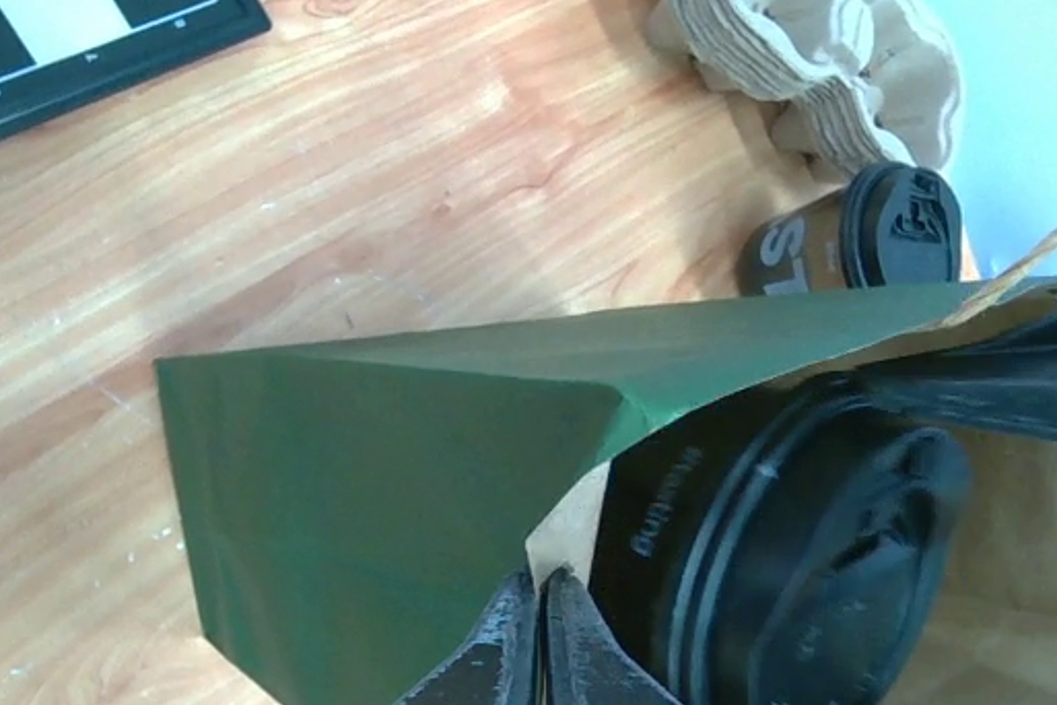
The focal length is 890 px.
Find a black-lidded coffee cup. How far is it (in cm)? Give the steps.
Pixel: (870, 238)
Endpoints: (755, 234), (961, 219)
Size in the image = √((961 − 755)² + (234 − 219)²) = 207 px
Physical size ≈ 10.9 cm
Distance from the camera = focal length × physical size / size in the image = 890 × 10.9 / 207 = 46.9 cm
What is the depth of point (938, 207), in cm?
46.9
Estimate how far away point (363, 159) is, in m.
0.39
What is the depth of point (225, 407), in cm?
27.6
